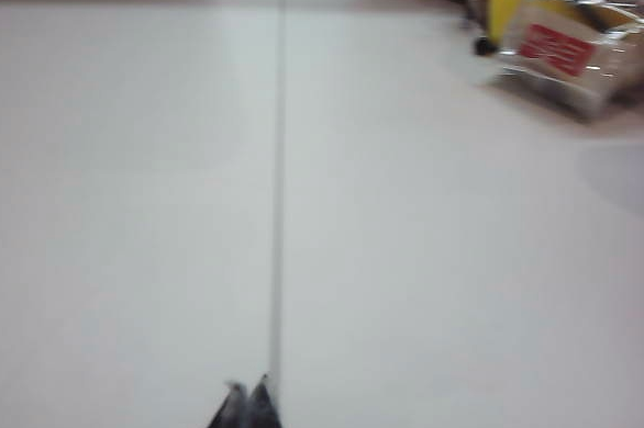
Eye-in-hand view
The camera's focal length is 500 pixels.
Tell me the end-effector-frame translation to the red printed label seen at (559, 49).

right by 22.3 cm, down by 3.7 cm, forward by 37.0 cm

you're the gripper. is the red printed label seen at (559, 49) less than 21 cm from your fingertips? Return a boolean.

false

